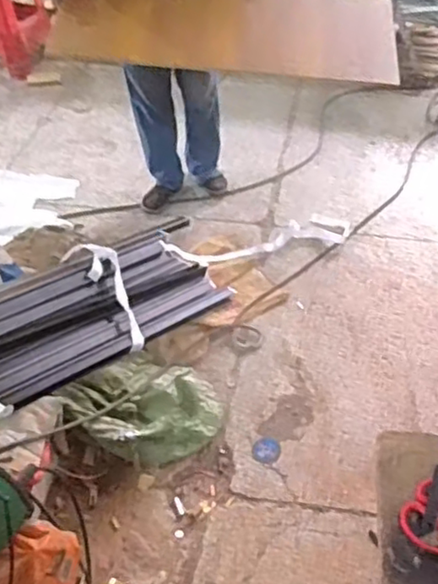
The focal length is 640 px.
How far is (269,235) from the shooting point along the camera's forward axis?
261.2 centimetres

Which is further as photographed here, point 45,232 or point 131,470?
point 45,232

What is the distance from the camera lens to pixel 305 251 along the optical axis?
2.524 m

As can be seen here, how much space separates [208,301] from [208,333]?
0.133 metres

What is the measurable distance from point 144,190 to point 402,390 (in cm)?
144.3

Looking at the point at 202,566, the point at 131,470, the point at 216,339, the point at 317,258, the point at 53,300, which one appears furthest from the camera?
the point at 317,258

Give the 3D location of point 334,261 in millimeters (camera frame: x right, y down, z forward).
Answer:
(451, -115, 2486)

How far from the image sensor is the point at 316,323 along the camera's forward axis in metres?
2.232

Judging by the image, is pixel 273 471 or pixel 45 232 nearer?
pixel 273 471

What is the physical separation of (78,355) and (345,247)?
1.201 meters

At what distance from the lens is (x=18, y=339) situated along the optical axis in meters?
1.799

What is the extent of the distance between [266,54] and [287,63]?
0.257ft

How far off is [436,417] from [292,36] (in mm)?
1236

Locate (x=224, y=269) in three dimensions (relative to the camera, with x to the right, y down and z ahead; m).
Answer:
(0.027, -0.077, 2.427)

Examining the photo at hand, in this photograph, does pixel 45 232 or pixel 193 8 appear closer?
pixel 193 8

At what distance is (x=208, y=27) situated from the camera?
2.091 m

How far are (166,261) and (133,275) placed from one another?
0.573ft

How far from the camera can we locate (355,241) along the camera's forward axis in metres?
2.571

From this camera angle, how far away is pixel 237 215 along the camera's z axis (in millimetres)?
2723

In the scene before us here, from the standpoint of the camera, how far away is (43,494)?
5.732 feet

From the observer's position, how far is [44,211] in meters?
2.783

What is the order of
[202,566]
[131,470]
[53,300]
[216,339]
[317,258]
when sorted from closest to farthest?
[202,566]
[131,470]
[53,300]
[216,339]
[317,258]

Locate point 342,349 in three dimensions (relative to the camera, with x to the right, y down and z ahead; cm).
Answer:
(41.8, 19.7, 213.8)
